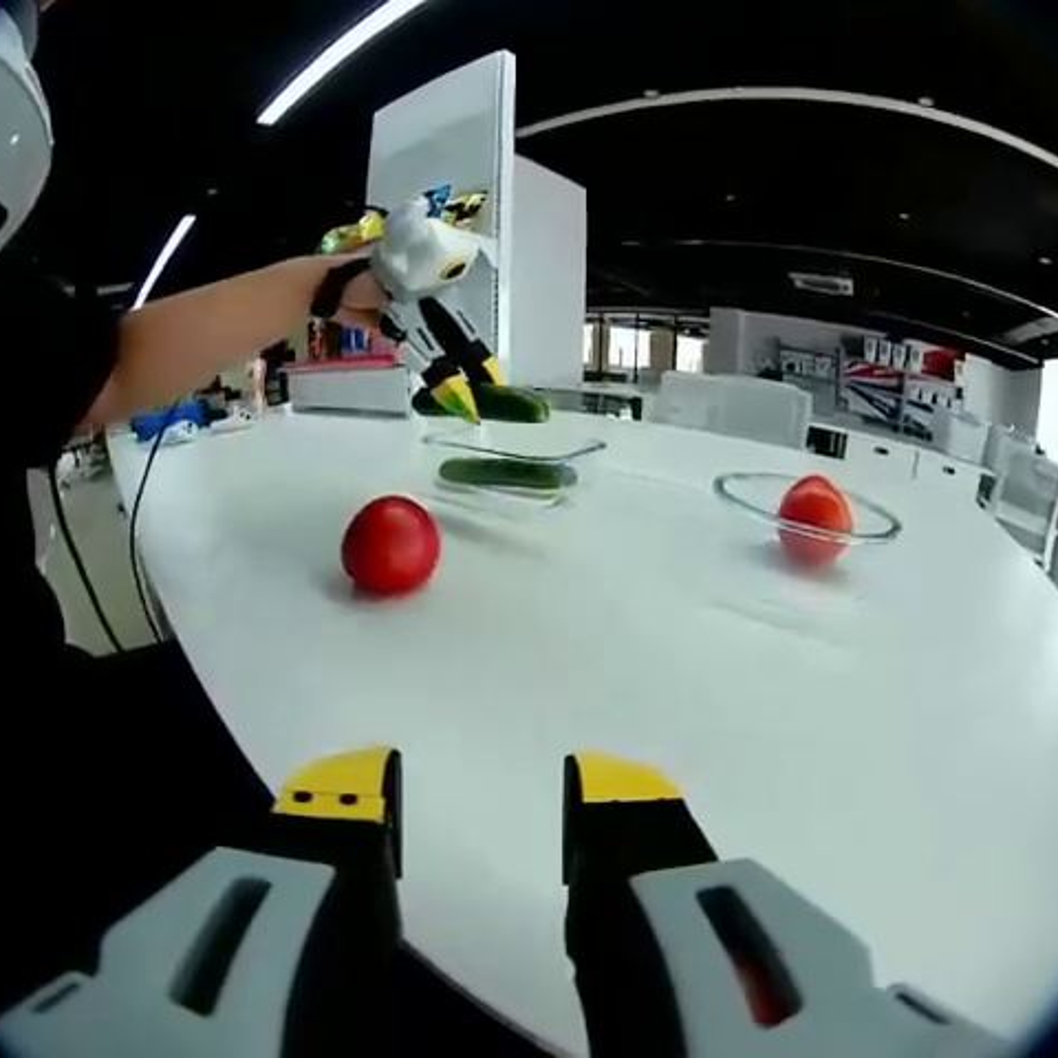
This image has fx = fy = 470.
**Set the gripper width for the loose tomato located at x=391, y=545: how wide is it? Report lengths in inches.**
Around 2.9 inches.

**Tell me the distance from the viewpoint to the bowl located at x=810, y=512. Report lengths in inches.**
Around 12.9 inches.

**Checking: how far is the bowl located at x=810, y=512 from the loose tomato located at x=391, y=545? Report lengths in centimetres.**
Around 33.8 centimetres.

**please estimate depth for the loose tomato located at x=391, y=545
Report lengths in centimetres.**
Around 30.0 centimetres.

